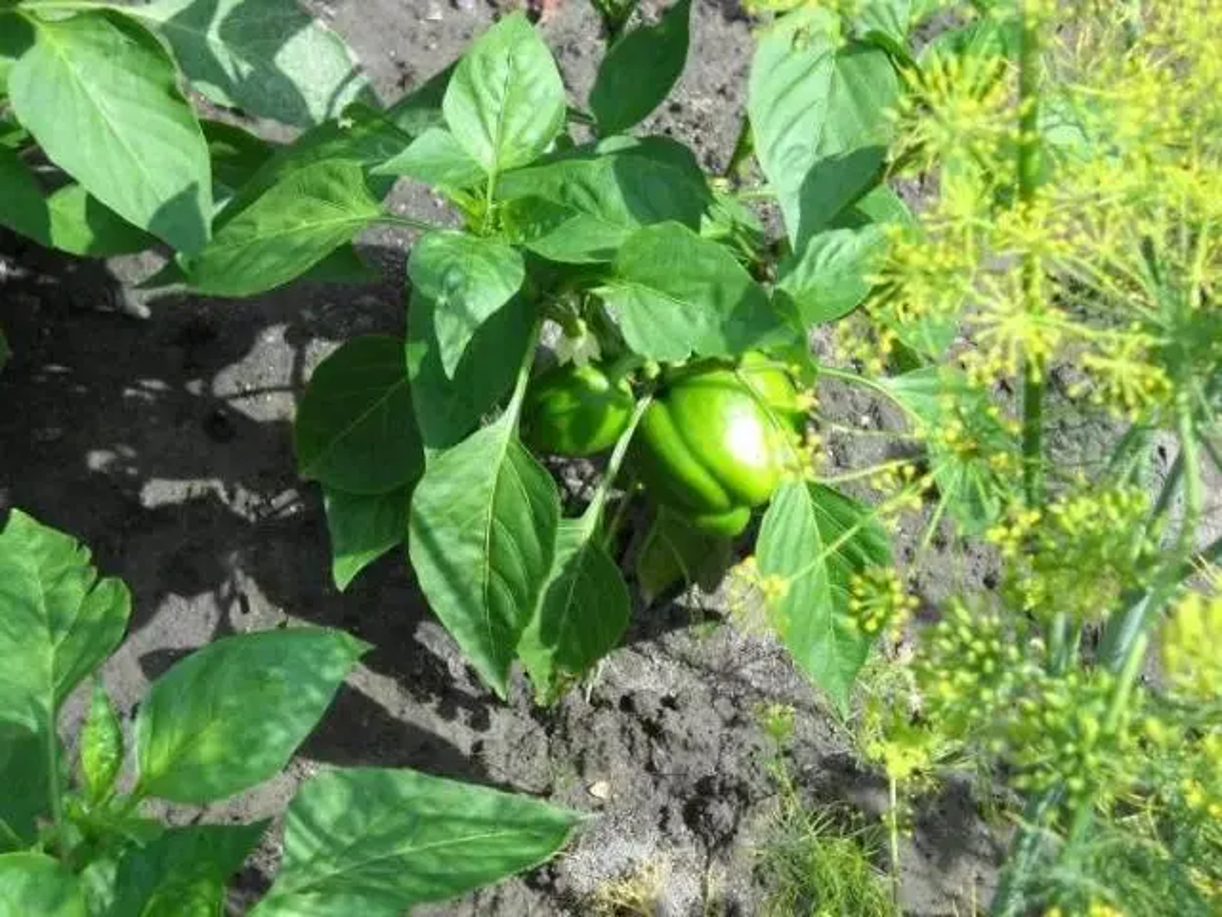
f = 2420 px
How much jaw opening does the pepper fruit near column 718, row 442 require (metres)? 0.070
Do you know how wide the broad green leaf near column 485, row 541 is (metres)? 0.067
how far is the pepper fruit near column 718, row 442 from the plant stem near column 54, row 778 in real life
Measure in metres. 0.335
